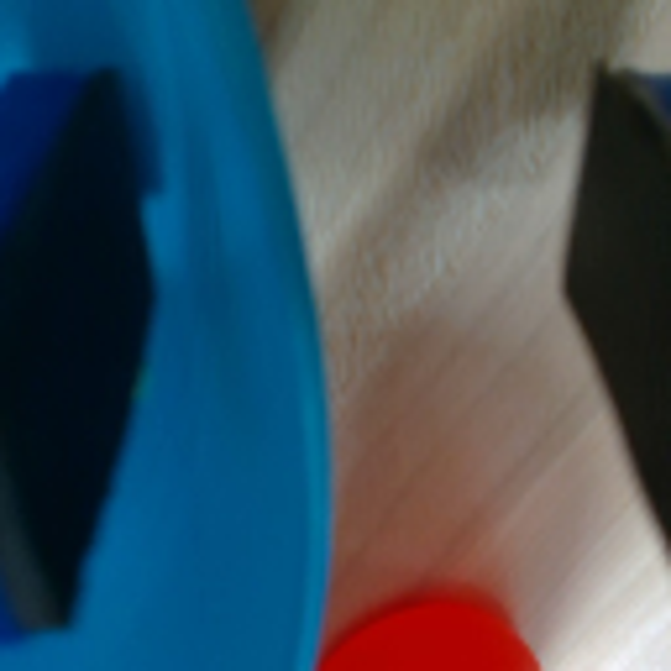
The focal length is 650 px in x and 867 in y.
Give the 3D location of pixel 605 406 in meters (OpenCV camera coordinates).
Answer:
(0.042, 0.008, 0.102)

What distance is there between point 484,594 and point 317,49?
0.081 m

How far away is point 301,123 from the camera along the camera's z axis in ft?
0.249

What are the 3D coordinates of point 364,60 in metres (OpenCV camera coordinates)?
(0.003, -0.023, 0.073)

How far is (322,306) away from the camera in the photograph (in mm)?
87

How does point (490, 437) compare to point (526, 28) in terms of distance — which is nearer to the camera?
point (526, 28)

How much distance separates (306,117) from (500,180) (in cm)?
2.6

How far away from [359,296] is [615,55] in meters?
0.038

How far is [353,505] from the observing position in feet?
0.342

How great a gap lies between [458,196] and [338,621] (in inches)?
2.48

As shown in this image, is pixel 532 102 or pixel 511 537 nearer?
pixel 532 102

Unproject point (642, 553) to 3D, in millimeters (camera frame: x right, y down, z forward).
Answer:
(56, 30, 120)

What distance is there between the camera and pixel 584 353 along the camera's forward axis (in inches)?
3.81

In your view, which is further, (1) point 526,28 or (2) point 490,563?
(2) point 490,563

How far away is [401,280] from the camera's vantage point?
87 millimetres

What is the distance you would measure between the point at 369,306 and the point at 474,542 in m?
0.043

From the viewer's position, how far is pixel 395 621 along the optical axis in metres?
0.114

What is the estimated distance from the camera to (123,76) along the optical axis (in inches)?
2.54

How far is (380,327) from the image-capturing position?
0.090 meters

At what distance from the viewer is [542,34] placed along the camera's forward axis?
2.95 inches

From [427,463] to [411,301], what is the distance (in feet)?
0.078
